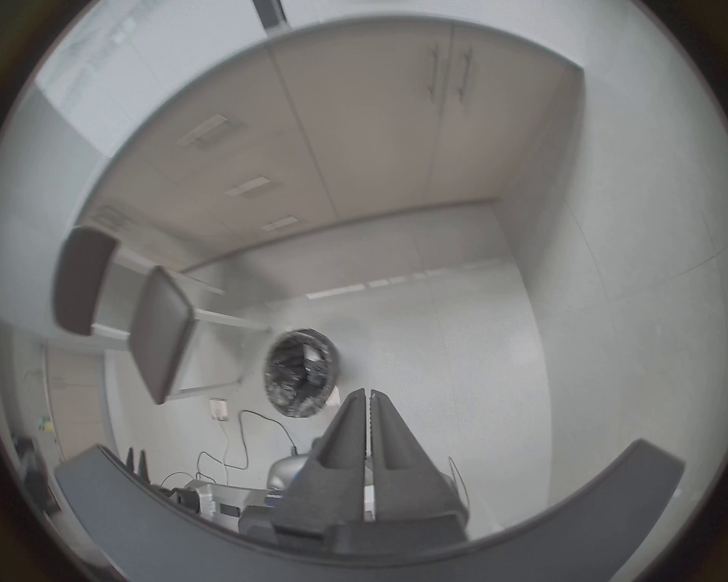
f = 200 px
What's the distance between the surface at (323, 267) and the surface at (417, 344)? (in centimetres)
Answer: Approx. 54.0 cm.
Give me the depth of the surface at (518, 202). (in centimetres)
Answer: Approx. 68.1 cm.
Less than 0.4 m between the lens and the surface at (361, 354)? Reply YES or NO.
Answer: NO.
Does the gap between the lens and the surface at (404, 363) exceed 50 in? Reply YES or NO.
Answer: NO.
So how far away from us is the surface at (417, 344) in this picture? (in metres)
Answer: Approx. 0.774 m.
